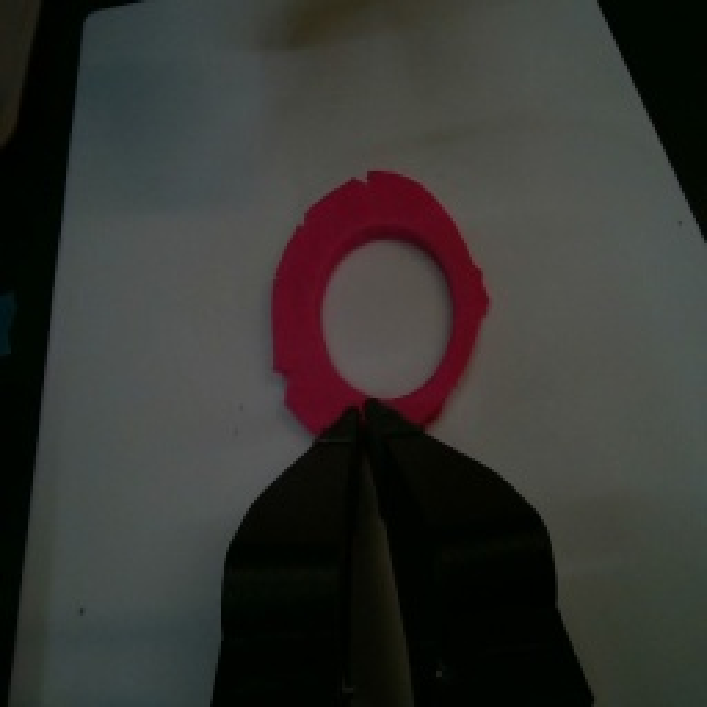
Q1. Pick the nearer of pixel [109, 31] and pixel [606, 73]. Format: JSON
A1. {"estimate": "pixel [606, 73]"}

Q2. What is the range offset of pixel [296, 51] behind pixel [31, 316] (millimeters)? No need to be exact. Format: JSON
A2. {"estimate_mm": 37}

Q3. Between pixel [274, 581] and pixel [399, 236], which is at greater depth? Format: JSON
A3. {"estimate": "pixel [399, 236]"}

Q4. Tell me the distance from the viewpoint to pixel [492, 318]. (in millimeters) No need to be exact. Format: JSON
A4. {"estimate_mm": 170}

